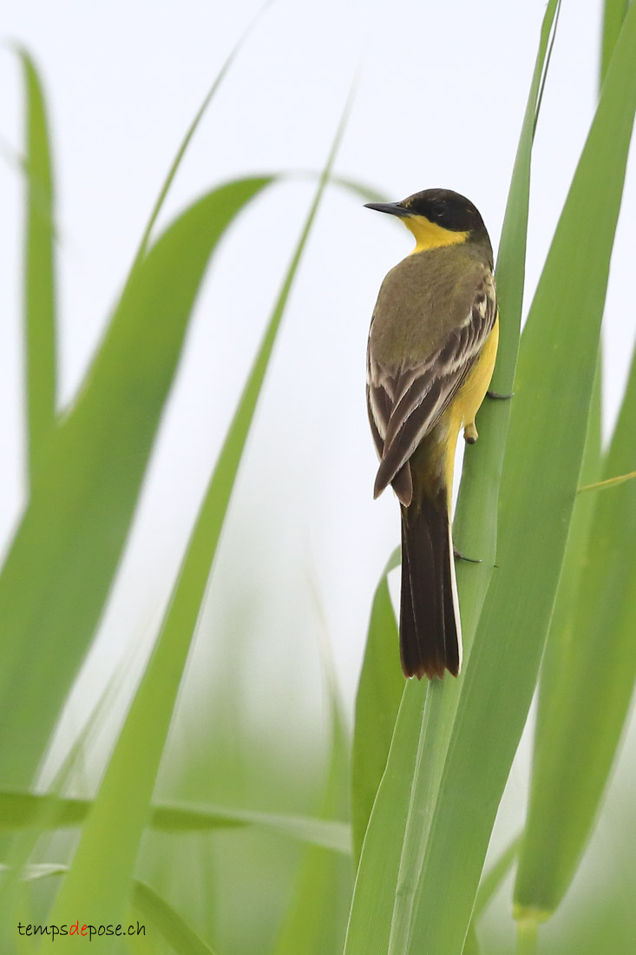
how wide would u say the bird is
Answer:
about 3.5 cm
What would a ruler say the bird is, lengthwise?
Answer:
about 15.5 cm
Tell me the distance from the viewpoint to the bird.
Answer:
about 42.4 cm
